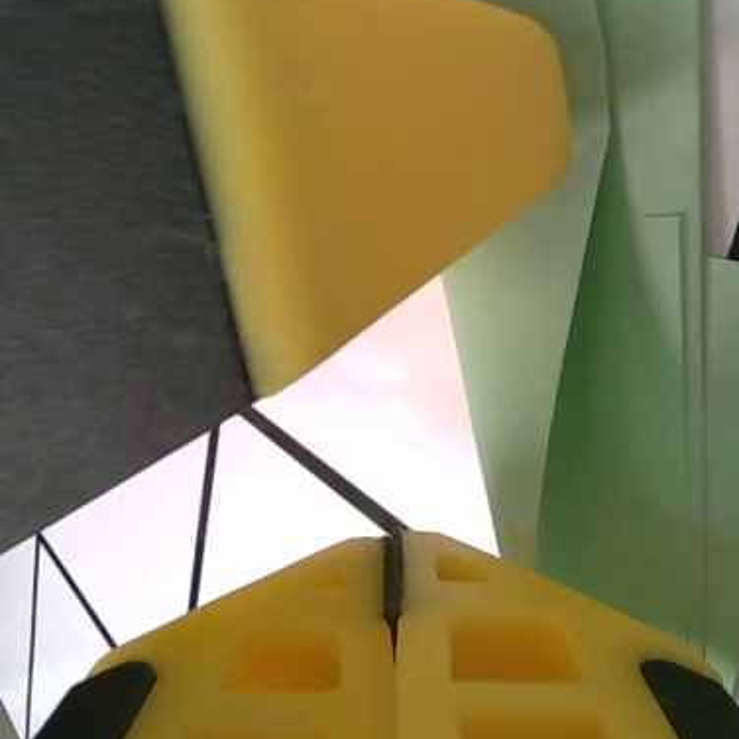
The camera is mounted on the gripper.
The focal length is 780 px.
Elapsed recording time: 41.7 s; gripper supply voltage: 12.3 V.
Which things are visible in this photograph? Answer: The photograph shows yellow gripper fingers at the bottom edge, a yellow and dark grey object, green sheet-like material, and a white surface with dark lines.
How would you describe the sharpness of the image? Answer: Rather soft, with some blur.
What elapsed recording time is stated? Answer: The stated elapsed recording time is 41.7 s.
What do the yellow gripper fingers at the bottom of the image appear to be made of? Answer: The gripper fingers appear to be made of moulded plastic or a rubber-like material.
where's the sheet @ <631, 209> from the tool tip, lateral vertical and depth
In centimetres, please. Answer: Expressed in the hand's own frame, the displacement to the sheet @ <631, 209> is 3.0cm to the right, 3.9cm up and 2.3cm forward.
